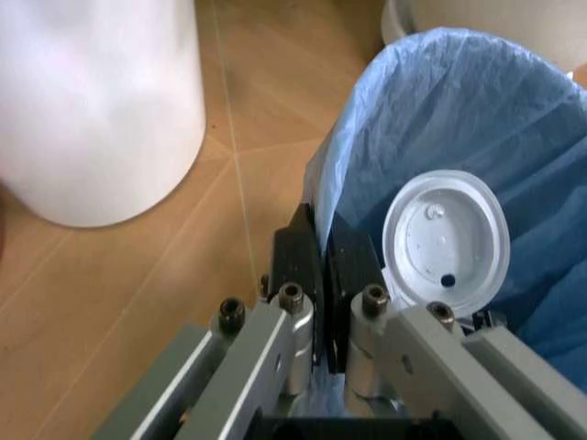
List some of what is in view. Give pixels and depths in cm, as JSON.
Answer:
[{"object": "white disc", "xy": [446, 240], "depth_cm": 22.8}]

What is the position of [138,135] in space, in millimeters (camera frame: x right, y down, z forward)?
(-208, -89, 399)

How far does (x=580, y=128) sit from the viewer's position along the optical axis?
177mm

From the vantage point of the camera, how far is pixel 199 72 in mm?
494

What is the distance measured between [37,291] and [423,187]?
1.727 ft

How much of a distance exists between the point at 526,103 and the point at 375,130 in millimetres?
93

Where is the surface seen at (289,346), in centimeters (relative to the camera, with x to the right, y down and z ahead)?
(-0.1, 2.8, 8.8)

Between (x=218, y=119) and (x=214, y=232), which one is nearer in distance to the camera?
(x=214, y=232)

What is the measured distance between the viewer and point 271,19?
73.0cm

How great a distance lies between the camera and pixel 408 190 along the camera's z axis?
22.4cm

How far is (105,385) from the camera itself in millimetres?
393

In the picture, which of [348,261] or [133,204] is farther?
[133,204]

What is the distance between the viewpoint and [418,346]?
7.1cm

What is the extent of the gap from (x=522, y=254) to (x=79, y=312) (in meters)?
0.528

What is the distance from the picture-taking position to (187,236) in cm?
48.8

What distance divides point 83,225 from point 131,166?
0.127 m

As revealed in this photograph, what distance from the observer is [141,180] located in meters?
0.447

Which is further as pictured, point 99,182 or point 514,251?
point 99,182
